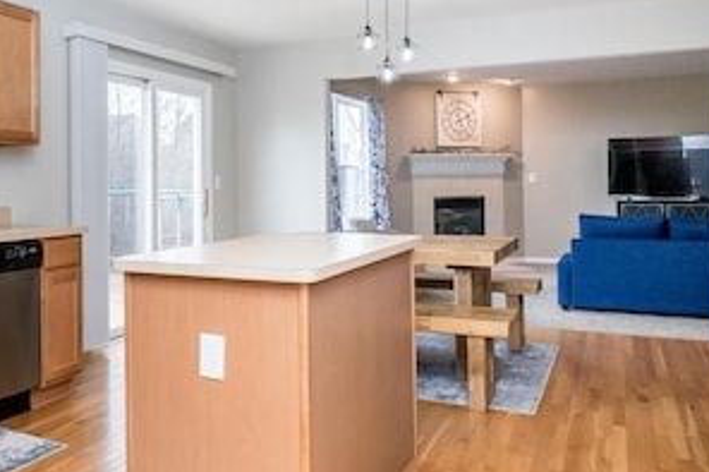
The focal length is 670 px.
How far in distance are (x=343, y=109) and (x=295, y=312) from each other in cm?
602

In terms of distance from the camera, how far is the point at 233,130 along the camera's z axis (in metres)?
6.11

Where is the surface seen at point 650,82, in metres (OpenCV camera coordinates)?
(3.57, -1.91, 8.61)

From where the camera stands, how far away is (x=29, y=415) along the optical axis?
126 inches

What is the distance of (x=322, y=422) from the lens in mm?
1927

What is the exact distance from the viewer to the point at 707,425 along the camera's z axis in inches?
132

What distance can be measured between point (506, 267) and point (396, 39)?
3.87 m

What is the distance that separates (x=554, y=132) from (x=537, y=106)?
41cm

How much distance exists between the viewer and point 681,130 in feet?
28.1

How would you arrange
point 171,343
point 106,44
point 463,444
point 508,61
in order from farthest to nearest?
point 508,61
point 106,44
point 463,444
point 171,343

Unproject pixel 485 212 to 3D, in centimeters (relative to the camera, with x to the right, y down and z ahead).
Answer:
(164, -34, 901)

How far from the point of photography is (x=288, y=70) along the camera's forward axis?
593 centimetres

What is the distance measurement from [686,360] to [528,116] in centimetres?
522

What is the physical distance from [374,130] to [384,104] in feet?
1.68

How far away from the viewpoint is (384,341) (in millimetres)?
2458

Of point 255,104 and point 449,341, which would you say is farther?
point 255,104

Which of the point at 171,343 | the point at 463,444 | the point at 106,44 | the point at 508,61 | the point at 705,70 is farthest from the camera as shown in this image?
the point at 705,70

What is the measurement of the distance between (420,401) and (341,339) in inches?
65.3

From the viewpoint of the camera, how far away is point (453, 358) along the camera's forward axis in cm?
433

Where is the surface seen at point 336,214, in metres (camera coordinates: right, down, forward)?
(-0.20, -0.23, 6.58)

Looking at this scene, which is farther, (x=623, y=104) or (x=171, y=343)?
(x=623, y=104)

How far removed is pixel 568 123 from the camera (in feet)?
29.4

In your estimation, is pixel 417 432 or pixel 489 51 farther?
pixel 489 51
